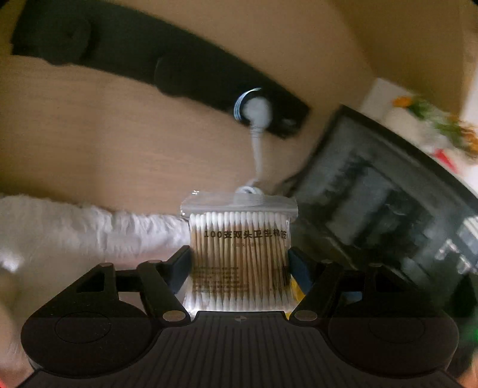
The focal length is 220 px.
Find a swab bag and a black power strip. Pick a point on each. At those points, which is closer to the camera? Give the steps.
Swab bag: at (239, 251), depth ≈ 13.1 cm
Black power strip: at (149, 60), depth ≈ 22.5 cm
Compare the depths: 13.1 < 22.5
Closer to the camera: swab bag
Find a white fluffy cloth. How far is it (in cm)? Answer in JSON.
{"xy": [90, 227], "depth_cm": 28.9}
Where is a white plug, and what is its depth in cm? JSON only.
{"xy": [257, 110], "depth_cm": 30.2}
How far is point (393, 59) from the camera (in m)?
0.35
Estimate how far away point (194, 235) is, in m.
0.14
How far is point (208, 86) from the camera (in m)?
0.28
